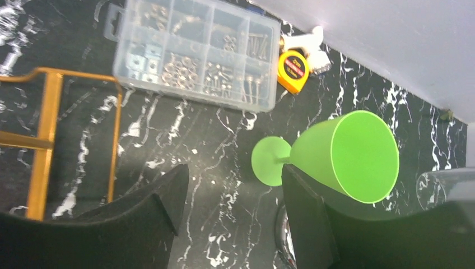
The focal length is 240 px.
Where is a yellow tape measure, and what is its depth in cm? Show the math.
Location: (292, 69)
Endpoints: (292, 93), (294, 50)
Size in the image = √((294 − 292)² + (93 − 50)²) = 43 px
Actual size ≈ 6.7 cm
Distance = focal length × actual size ÷ size in the image = 240 × 6.7 ÷ 43 = 37.4 cm
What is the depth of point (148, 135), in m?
0.308
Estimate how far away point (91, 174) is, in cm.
28.0
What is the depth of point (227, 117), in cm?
35.1
